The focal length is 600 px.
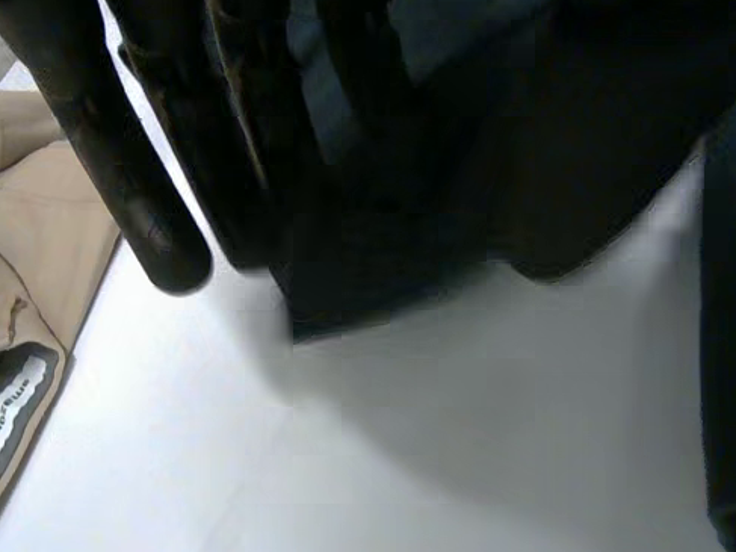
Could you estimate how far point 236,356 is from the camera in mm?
182

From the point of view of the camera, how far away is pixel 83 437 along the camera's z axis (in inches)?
7.83

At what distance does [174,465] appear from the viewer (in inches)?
6.82

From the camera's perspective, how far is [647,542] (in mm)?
122

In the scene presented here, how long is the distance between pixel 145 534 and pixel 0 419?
0.308 ft

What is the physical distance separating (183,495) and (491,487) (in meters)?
0.088

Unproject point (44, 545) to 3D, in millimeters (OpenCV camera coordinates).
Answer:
(-104, 86, 183)

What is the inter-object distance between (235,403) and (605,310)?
10.5 centimetres

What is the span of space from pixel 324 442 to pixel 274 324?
0.143 ft

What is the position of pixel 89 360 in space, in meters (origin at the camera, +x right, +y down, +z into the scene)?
(-0.105, 0.032, 0.218)

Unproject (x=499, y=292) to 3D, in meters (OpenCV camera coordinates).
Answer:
(0.034, 0.004, 0.157)

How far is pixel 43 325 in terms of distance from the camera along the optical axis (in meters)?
0.232

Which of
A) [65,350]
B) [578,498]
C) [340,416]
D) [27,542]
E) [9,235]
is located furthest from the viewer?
[9,235]

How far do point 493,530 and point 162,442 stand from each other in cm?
10.4

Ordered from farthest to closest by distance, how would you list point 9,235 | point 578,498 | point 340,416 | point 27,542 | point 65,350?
point 9,235
point 65,350
point 27,542
point 340,416
point 578,498

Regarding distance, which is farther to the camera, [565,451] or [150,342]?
[150,342]

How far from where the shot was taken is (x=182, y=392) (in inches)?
7.35

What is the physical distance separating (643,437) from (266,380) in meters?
0.099

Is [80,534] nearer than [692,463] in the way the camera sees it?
No

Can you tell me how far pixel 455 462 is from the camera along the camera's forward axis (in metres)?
0.139

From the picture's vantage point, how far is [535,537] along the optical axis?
128mm

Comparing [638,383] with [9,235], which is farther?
[9,235]

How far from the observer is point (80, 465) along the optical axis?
193 millimetres
